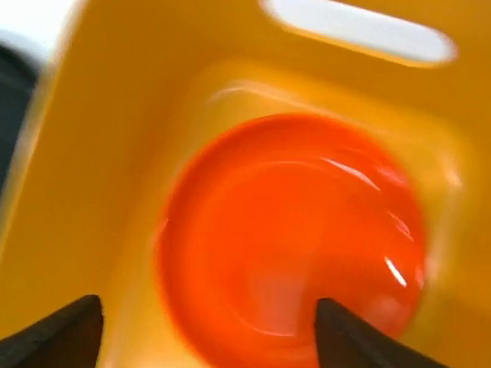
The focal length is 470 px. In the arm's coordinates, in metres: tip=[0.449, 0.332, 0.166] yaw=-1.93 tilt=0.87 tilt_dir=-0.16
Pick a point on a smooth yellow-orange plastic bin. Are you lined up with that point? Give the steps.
Smooth yellow-orange plastic bin: pixel (175, 56)
Spot straight below the gripper: (267, 275)
Offset right in the picture: about -0.049 m
Offset up in the picture: about 0.124 m
Picture right, in the arm's axes = (cos(yaw), sin(yaw)) = (cos(-1.93), sin(-1.93)) = (-0.352, -0.936)
Picture up, in the arm's axes = (-sin(yaw), cos(yaw)) = (0.936, -0.352)
Move = offset right * picture right + offset up * picture up = -0.049 * (-0.352, -0.936) + 0.124 * (0.936, -0.352) = (0.133, 0.002) m
Goal = tip + move = (0.449, 0.332) + (0.133, 0.002) = (0.582, 0.334) m
Distance to move = sqrt(0.133^2 + 0.002^2) = 0.133 m
Lined up (within 0.02 m)? 0.133 >= 0.02, so no
